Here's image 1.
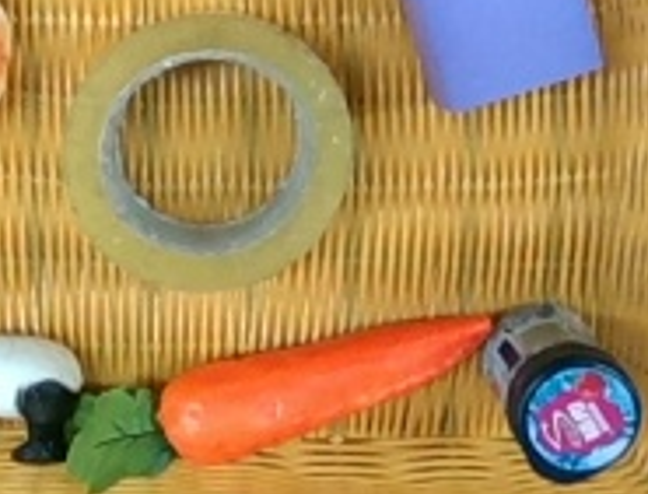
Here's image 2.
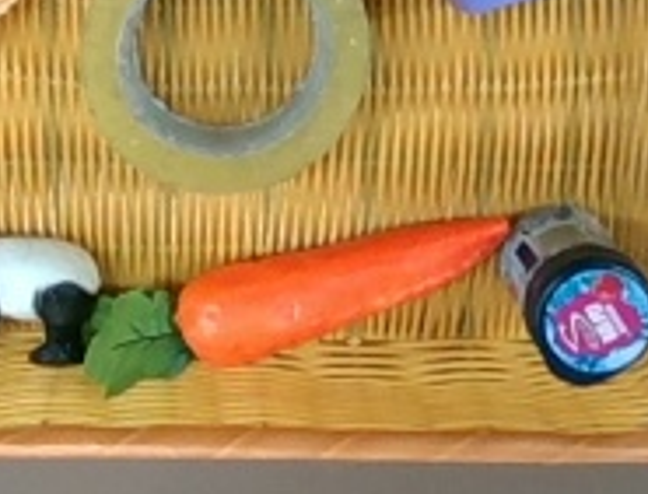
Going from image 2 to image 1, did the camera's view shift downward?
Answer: no
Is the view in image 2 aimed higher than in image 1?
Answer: no
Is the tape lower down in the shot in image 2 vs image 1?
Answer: no
